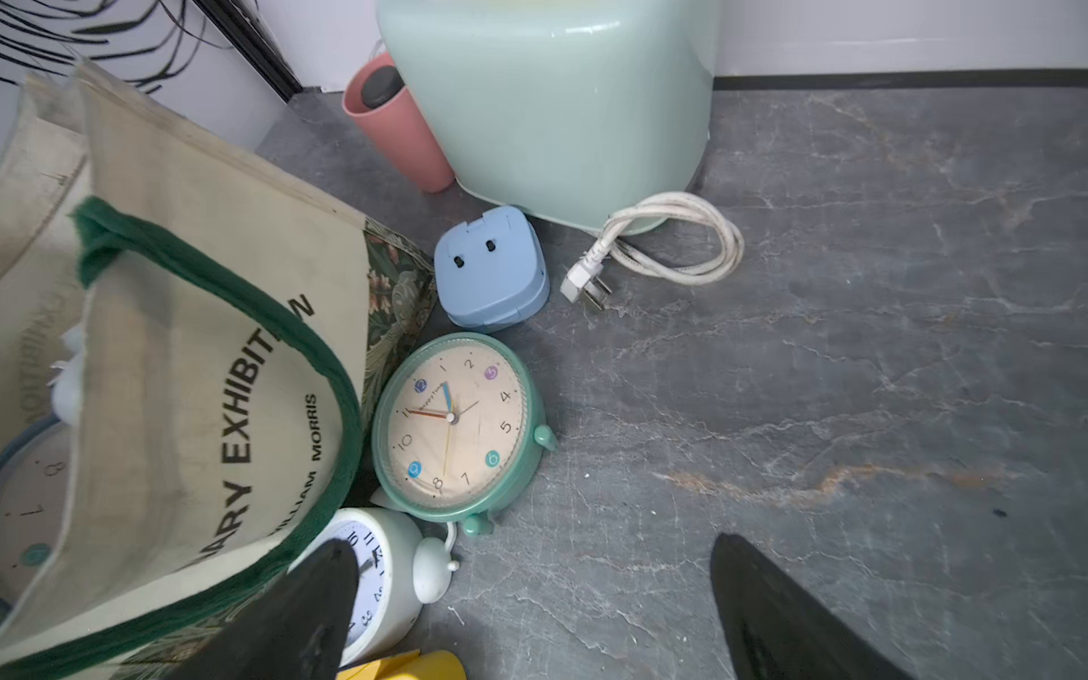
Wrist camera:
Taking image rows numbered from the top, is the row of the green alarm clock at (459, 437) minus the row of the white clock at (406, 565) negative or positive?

negative

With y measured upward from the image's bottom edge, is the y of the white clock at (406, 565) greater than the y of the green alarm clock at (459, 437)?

no

